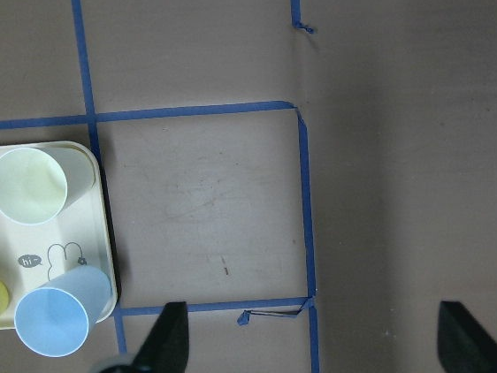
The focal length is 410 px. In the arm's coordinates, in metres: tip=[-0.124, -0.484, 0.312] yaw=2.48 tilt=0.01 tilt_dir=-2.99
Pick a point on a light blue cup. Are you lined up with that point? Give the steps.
Light blue cup: pixel (56, 317)
Spot straight below the gripper: (296, 182)
Error right in the picture ≈ -0.277 m
Error up in the picture ≈ -0.144 m
Picture right, in the arm's axes = (cos(yaw), sin(yaw)) = (cos(2.48), sin(2.48)) = (-0.789, 0.614)
Picture up, in the arm's axes = (-sin(yaw), cos(yaw)) = (-0.614, -0.789)
Move = error right × picture right + error up × picture up = -0.277 × (-0.789, 0.614) + (-0.144) × (-0.614, -0.789) = (0.307, -0.056) m
Target = tip + move = (-0.124, -0.484) + (0.307, -0.056) = (0.183, -0.540) m
Distance to move = √(0.307² + (-0.056)²) = 0.312 m
Lined up (within 0.02 m)? 0.312 ≥ 0.02, so no
